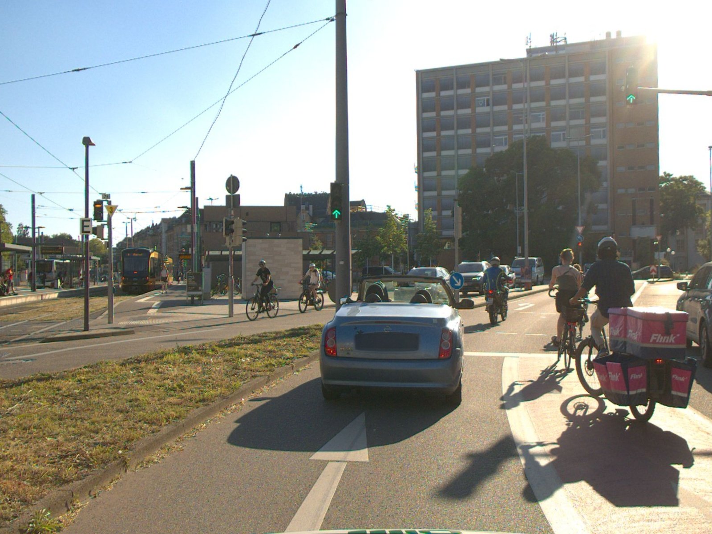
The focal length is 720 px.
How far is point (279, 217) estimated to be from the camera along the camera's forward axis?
7230cm

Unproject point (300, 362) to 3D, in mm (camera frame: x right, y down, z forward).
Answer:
(-841, 1369, 10820)

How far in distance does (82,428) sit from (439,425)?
3.30m

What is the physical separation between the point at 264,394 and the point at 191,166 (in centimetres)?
3204

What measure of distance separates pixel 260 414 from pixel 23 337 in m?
12.9

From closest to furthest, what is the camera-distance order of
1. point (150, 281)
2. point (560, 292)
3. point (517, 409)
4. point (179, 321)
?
point (517, 409), point (560, 292), point (179, 321), point (150, 281)

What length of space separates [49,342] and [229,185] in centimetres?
950

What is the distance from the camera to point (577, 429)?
6.86 metres

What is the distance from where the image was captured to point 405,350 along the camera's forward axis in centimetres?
780

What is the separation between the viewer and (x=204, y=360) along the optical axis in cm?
1046

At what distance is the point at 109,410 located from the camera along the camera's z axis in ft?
22.9

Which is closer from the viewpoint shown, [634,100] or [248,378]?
[248,378]

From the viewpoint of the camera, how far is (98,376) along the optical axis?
9.12 meters

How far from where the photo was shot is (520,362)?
1173 centimetres

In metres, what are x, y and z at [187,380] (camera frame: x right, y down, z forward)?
(-2.07, 1.33, 8.88)

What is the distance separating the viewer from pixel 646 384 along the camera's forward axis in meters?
6.97

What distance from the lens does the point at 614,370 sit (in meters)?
7.36

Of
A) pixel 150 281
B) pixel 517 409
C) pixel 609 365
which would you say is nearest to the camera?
pixel 609 365

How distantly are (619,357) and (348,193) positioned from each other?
31.7 feet

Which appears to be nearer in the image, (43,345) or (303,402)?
(303,402)

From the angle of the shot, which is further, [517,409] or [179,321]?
[179,321]

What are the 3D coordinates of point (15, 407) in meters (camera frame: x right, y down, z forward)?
(-3.43, 1.35, 7.32)

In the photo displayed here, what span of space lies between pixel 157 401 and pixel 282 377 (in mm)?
2542
